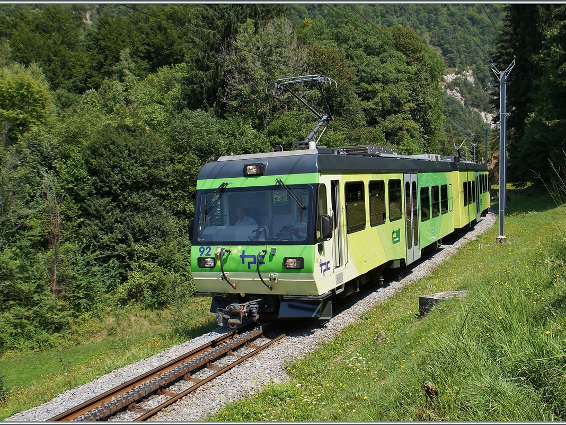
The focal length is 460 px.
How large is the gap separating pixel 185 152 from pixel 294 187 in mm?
15958

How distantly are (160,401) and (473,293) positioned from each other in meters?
4.80

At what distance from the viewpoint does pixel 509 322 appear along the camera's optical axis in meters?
5.10

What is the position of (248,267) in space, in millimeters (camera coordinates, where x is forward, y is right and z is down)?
(7884, -584, 943)

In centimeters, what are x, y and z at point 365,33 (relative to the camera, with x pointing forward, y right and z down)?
(4759, 857, -1856)

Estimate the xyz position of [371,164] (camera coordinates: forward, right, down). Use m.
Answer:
(9.82, 1.90, -1.03)

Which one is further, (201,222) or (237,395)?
(201,222)

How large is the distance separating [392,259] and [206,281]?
15.8ft

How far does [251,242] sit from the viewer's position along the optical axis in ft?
26.0

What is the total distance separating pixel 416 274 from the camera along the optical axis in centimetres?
1240

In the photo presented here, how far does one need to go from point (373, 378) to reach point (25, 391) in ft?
23.2

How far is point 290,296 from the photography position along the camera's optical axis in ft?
25.7

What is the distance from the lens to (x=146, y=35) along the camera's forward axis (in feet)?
188

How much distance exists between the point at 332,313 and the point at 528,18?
4327cm

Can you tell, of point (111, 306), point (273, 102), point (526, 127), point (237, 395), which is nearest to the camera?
point (237, 395)

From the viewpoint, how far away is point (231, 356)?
724cm

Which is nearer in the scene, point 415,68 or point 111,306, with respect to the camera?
point 111,306

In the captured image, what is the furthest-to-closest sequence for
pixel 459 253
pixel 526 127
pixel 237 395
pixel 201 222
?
pixel 526 127 → pixel 459 253 → pixel 201 222 → pixel 237 395

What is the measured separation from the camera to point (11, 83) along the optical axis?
33.7 meters

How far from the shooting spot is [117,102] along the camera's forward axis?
35948 millimetres

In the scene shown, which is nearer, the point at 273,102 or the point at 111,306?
the point at 111,306

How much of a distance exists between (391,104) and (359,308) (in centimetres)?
3713

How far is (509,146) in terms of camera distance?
48129mm
